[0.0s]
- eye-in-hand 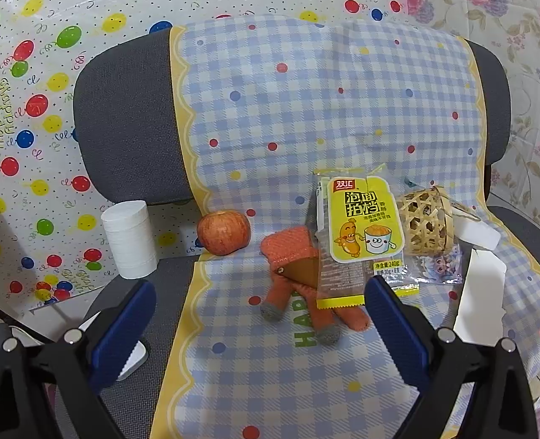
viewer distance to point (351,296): 10 inches
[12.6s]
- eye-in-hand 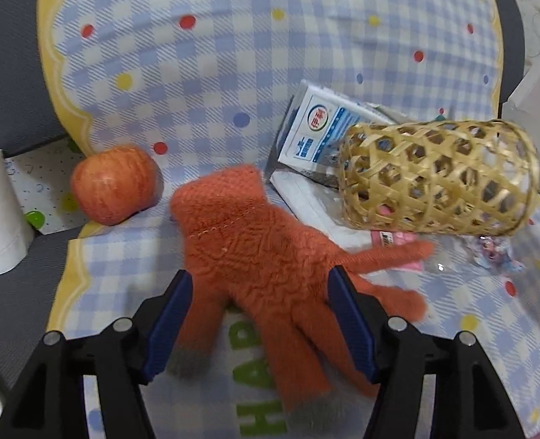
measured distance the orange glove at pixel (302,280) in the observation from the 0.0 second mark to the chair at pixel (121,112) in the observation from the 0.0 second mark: 14 inches
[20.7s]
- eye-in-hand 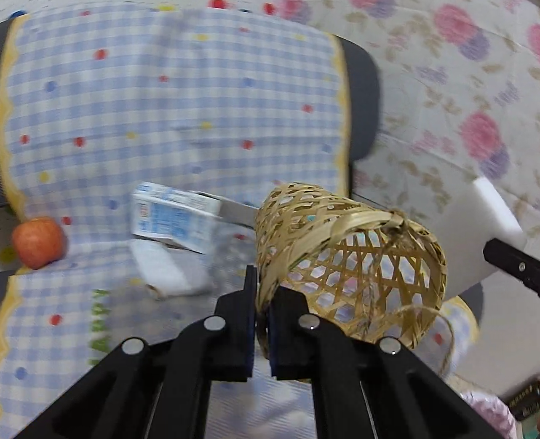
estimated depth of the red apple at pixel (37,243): 9 inches
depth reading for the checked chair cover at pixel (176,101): 12 inches
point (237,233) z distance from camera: 15 inches
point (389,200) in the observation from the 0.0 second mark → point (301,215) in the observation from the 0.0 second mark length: 7 inches
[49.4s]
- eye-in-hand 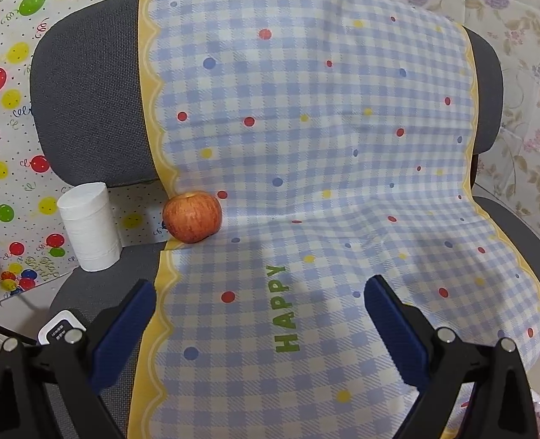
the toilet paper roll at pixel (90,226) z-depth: 11 inches
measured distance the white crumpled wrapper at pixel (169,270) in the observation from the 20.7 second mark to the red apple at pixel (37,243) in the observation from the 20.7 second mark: 7 inches
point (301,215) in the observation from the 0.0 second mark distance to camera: 17 inches
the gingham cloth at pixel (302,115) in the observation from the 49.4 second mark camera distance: 12 inches
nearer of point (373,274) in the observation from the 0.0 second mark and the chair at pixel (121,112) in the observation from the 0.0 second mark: Point (373,274) in the observation from the 0.0 second mark
